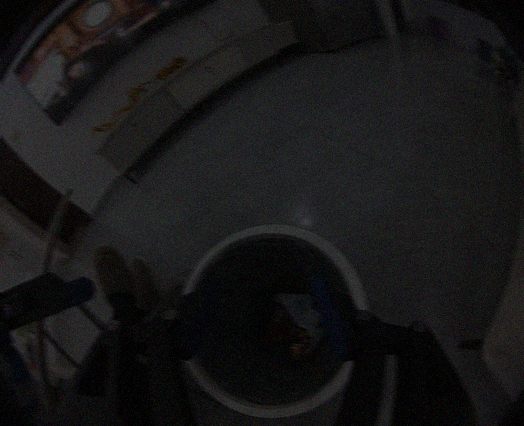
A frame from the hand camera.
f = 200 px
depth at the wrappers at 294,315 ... 344mm
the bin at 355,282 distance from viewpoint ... 186mm
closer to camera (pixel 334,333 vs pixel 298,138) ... Pixel 334,333
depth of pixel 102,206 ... 1374mm
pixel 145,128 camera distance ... 1065mm
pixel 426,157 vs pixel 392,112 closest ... Pixel 426,157
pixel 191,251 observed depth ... 666mm
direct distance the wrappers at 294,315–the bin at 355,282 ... 196mm
